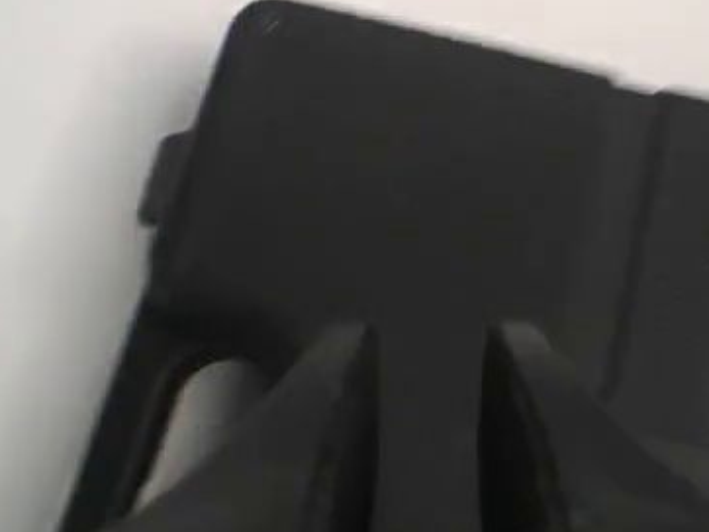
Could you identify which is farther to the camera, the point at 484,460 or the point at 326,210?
the point at 326,210

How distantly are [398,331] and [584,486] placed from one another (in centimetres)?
14.3

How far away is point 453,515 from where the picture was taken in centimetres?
21.5

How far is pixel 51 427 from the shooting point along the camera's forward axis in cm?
27.9

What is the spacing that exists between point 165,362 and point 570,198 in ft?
0.356

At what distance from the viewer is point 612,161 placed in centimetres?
23.4

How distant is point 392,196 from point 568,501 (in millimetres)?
157

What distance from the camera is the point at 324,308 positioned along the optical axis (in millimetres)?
222

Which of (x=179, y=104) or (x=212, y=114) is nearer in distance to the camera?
(x=212, y=114)

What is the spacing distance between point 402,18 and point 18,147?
125mm

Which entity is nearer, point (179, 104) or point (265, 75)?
point (265, 75)

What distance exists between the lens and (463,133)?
23.4 cm

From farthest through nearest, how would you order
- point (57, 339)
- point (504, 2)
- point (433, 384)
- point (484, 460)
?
1. point (504, 2)
2. point (57, 339)
3. point (433, 384)
4. point (484, 460)

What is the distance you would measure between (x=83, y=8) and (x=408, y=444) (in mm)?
180

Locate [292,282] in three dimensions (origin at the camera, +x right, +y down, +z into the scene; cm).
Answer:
(-1.4, 0.4, 22.2)

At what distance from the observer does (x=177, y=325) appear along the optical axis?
0.226 meters

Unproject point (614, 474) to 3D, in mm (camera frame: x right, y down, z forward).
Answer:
(22, 17, 81)

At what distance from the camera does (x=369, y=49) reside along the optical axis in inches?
9.32

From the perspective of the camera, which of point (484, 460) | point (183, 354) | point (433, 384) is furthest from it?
point (183, 354)

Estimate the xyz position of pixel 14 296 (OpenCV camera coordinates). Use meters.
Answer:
(-0.097, 0.008, 0.287)

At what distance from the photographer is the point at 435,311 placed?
0.737 ft

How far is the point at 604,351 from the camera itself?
0.225 metres

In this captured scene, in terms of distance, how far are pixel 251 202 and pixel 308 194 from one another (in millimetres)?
13
